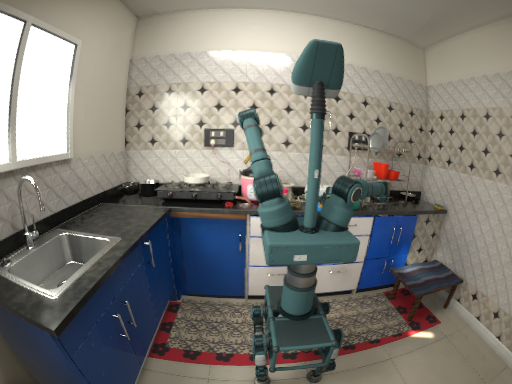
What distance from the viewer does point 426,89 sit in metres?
1.826

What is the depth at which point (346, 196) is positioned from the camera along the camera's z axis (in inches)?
35.36

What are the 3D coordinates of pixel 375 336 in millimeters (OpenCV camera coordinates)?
(894, 1081, 1290)

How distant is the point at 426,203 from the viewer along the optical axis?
189.2cm

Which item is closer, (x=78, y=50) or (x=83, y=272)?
(x=83, y=272)

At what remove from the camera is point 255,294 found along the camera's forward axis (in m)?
1.729

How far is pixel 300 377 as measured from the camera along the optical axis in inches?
40.56

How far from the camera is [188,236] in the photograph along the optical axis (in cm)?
165.8

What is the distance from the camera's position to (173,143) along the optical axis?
188.1 cm

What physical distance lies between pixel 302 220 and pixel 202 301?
1242mm

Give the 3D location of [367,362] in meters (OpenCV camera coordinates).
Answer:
(0.738, 1.129, 1.074)

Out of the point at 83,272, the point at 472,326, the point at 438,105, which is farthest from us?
the point at 438,105

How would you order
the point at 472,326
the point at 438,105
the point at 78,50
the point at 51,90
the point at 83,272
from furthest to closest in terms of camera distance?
the point at 438,105
the point at 472,326
the point at 78,50
the point at 51,90
the point at 83,272

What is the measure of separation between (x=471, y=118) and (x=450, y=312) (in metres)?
1.770

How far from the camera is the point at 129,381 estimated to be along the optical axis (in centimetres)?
71.6

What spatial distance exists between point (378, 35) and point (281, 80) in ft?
4.011

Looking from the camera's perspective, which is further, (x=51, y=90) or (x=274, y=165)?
(x=274, y=165)

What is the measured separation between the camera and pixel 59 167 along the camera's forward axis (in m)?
1.007

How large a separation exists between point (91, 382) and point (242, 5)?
2.676 metres

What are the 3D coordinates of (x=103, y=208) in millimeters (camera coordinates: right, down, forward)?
(-1112, 120, 1392)

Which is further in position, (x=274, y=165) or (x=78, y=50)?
(x=274, y=165)

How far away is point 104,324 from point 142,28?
2375 mm

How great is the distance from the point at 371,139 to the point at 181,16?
2095 millimetres
